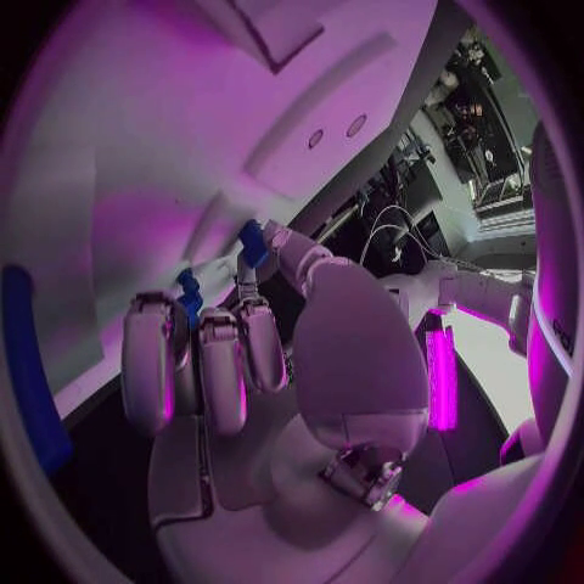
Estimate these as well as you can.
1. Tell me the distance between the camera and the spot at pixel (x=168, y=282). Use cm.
About 10.5 centimetres.
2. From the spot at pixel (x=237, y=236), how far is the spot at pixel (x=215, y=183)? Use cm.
About 6.7 centimetres.
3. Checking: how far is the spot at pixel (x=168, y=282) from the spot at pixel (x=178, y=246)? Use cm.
About 3.5 centimetres.
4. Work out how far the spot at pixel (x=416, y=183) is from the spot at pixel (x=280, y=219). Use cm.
About 147.8 centimetres.
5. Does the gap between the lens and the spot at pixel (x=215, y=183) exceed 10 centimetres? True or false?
False.
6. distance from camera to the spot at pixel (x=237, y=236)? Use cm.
About 13.7 centimetres.
